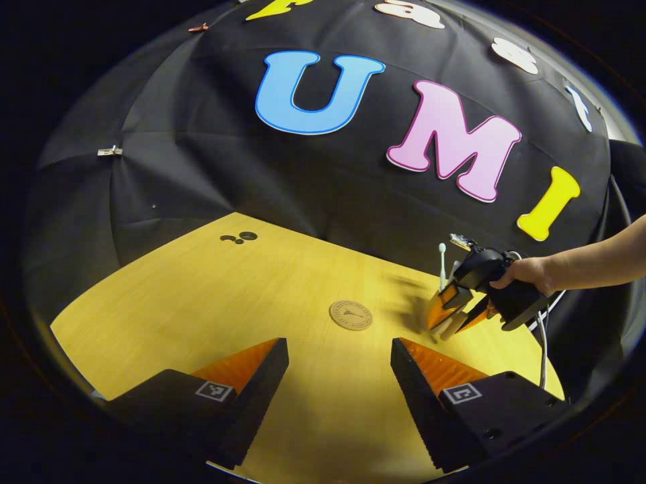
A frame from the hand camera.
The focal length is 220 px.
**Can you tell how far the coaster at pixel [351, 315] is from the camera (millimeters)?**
397 millimeters

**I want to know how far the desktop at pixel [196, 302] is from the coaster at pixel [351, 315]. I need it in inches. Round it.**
12 inches

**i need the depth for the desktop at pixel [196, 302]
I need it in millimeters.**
315 millimeters

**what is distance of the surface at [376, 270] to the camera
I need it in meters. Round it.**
0.61 meters

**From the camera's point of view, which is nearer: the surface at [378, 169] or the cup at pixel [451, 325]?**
the cup at pixel [451, 325]

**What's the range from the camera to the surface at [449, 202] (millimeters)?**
529 millimeters

